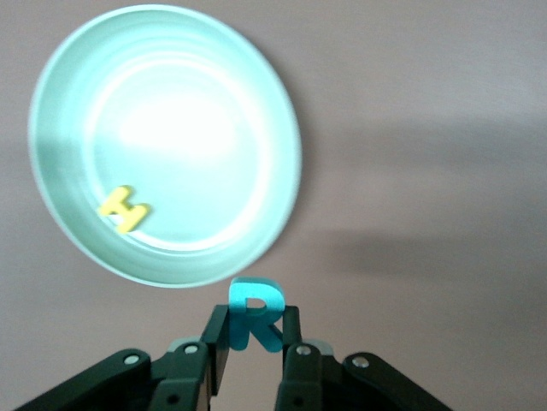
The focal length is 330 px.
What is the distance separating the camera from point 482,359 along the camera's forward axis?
27.2 centimetres

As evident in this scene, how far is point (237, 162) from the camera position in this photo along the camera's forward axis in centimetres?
25.1

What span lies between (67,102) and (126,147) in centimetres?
5.2

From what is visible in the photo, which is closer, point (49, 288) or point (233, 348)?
point (233, 348)

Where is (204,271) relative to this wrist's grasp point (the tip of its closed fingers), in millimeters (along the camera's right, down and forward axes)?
(-45, -13, 95)

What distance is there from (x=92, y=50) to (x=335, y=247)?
23.0 cm

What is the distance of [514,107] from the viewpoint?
226mm

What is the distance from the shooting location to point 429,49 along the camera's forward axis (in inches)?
8.81

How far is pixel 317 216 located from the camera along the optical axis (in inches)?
10.19

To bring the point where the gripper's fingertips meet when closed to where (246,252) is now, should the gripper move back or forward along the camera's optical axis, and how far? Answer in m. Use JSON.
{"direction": "forward", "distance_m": 0.085}

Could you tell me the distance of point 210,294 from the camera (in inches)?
11.23

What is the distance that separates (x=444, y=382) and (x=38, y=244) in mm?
374

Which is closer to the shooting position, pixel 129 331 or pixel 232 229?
pixel 232 229

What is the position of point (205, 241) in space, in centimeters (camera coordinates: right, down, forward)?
(-5.7, 2.6, 26.8)

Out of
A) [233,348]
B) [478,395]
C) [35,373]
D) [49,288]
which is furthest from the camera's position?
[35,373]

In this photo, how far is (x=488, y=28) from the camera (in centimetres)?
21.7

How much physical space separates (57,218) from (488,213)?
0.33m

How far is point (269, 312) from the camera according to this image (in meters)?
0.15

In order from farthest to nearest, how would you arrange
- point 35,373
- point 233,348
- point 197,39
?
point 35,373
point 197,39
point 233,348

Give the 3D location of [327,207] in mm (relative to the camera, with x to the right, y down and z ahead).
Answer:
(40, -1, 256)

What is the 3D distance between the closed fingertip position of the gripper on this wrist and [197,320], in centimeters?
14.6

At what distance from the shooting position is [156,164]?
0.853ft

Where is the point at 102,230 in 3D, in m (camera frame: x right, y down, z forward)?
(-0.142, 0.018, 0.271)

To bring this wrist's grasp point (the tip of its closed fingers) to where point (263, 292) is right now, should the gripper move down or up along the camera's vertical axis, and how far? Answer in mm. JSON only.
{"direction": "up", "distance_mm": 25}

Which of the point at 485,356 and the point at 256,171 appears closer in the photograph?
the point at 256,171

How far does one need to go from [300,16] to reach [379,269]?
0.20m
